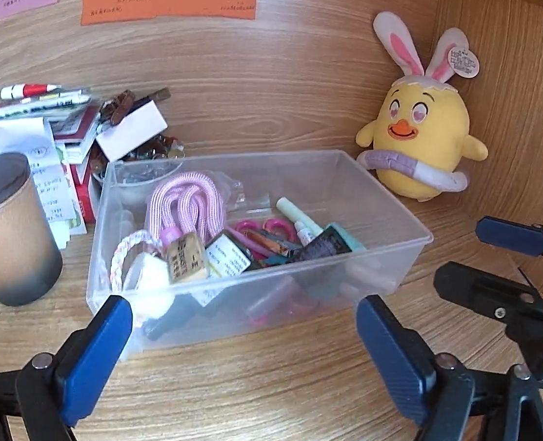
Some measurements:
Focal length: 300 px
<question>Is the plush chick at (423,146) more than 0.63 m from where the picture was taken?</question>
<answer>No.</answer>
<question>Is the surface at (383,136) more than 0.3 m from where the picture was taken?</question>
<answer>Yes.</answer>
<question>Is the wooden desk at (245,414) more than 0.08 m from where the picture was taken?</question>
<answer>Yes.</answer>
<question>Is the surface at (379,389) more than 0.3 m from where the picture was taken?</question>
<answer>No.</answer>
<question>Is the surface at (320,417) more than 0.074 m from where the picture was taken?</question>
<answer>Yes.</answer>
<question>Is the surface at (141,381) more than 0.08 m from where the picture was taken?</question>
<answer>Yes.</answer>
